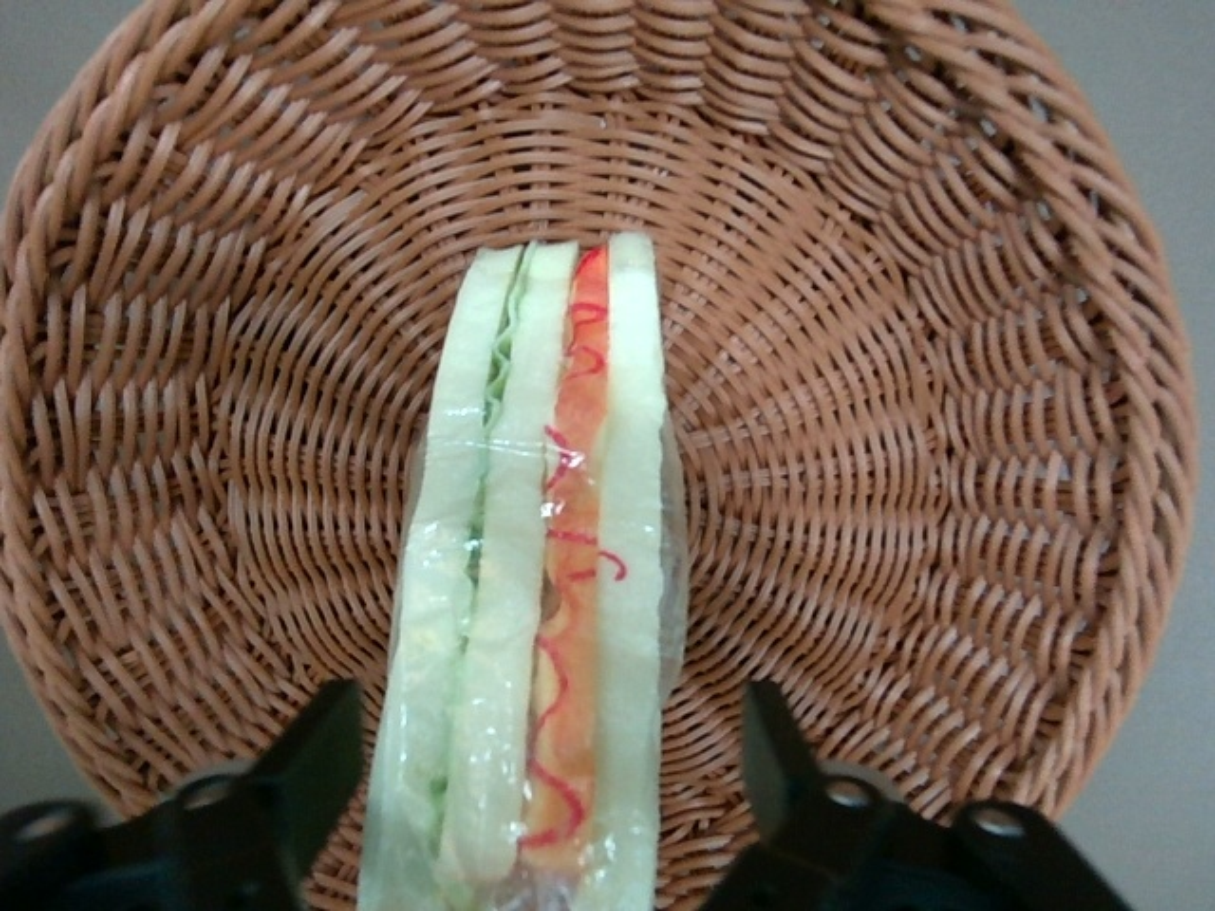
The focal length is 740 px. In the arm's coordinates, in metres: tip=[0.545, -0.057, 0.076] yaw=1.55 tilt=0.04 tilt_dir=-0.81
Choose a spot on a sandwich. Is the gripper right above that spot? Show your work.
Sandwich: pixel (542, 591)
Spot straight below the gripper: (558, 701)
Error right in the picture ≈ -0.001 m
Error up in the picture ≈ 0.034 m
Picture right, in the arm's axes = (cos(yaw), sin(yaw)) = (cos(1.55), sin(1.55)) = (0.021, 1.000)
Picture up, in the arm's axes = (-sin(yaw), cos(yaw)) = (-1.000, 0.021)
Move = error right × picture right + error up × picture up = -0.001 × (0.021, 1.000) + 0.034 × (-1.000, 0.021) = (-0.034, 0.000) m
New position = tip + move = (0.545, -0.057) + (-0.034, 0.000) = (0.511, -0.057) m
Distance to move = √((-0.034)² + 0.000²) = 0.034 m
Lined up (within 0.02 m)? 0.034 ≥ 0.02, so no
